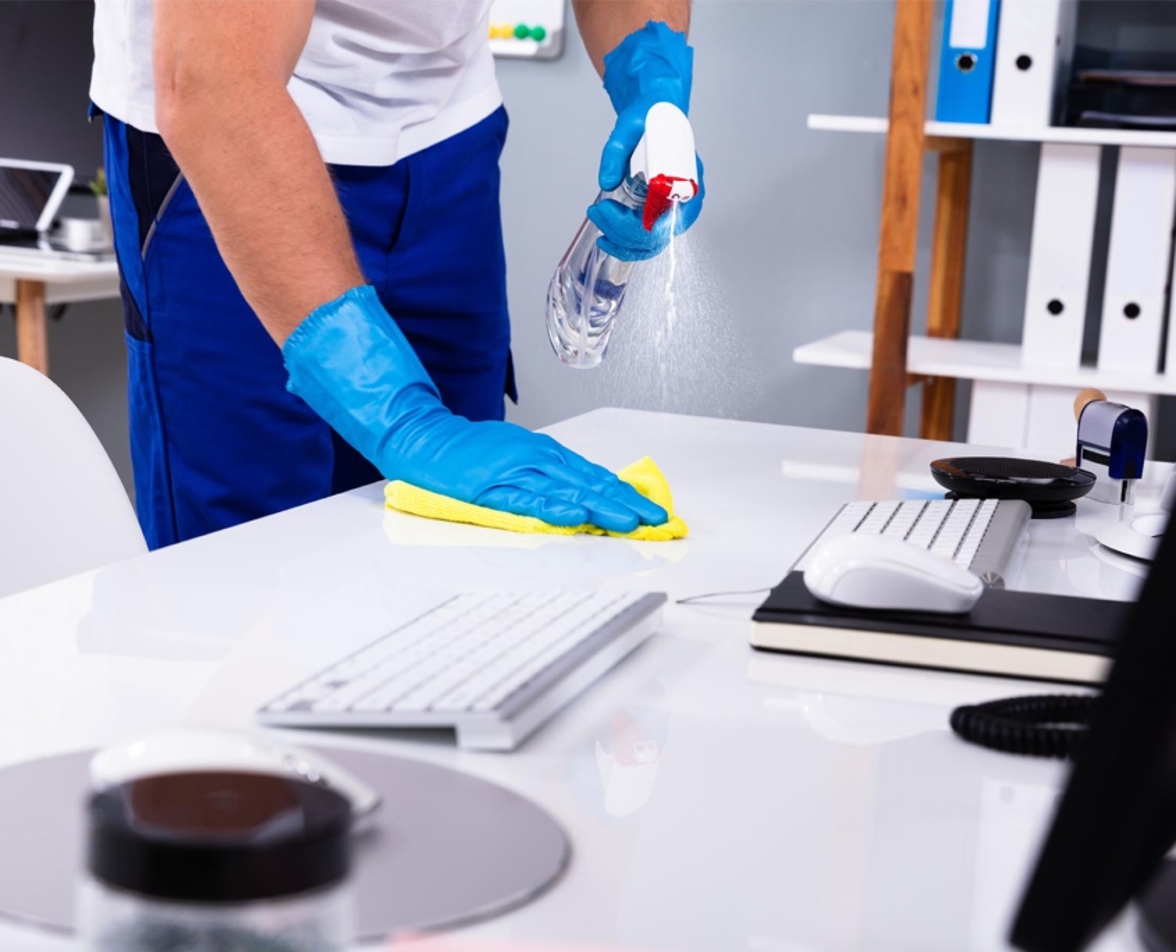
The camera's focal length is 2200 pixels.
Check which of the spray bottle and the white keyboard at (x=475, y=664) is farther from the camera.
Answer:
The spray bottle.
What distance is there between the blue rubber glove at (x=433, y=436) and the white keyboard at (x=475, y=664)?
Answer:
Straight line: 0.43 meters.
Please report the distance between the lens and the black notebook.
Answer:
It's roughly 1.13 meters from the lens.
Give the depth of the yellow cleaning cloth relative to the camera.
Answer:
The camera is 1.41 meters from the yellow cleaning cloth.
